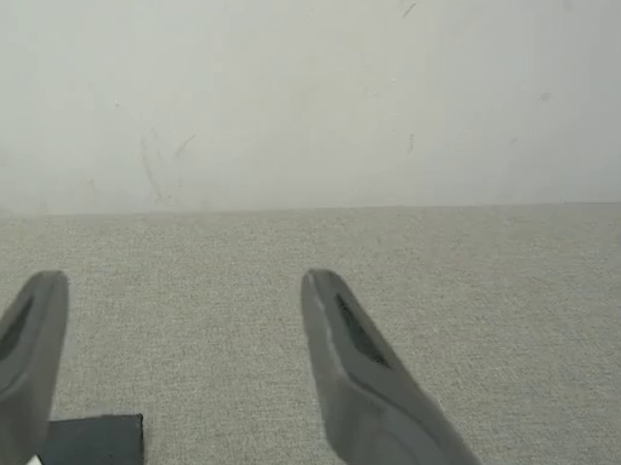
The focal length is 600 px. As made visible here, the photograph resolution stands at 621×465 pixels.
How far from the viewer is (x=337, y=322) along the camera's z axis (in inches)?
3.61

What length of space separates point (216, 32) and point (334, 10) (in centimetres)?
10.5

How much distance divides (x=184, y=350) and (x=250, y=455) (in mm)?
72

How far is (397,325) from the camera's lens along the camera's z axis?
0.344 m

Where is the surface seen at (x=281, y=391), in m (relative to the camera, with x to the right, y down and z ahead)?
(-0.015, 0.078, 0.294)

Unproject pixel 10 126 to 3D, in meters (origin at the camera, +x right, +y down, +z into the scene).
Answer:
(-0.285, -0.100, 0.525)

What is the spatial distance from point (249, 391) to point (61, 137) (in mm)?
368

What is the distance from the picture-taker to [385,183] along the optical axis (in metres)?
0.647

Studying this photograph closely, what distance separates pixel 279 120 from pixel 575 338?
13.03 inches

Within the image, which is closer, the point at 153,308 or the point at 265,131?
the point at 153,308

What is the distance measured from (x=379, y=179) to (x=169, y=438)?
42.6 centimetres

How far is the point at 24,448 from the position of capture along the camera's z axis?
0.077 metres

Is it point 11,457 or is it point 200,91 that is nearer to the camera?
point 11,457

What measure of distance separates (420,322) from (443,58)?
0.318 m

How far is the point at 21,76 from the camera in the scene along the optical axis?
0.501 m

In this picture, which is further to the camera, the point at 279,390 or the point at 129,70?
the point at 129,70

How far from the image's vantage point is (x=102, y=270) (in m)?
0.372

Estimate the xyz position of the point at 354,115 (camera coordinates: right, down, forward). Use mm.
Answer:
(40, -113, 593)

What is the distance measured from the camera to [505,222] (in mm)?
462

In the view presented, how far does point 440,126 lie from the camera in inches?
24.40

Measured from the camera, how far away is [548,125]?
0.644 metres

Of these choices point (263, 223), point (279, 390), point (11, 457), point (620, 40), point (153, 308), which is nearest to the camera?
point (11, 457)

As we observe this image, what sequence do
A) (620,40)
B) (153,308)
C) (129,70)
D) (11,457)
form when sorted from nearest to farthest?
(11,457), (153,308), (129,70), (620,40)
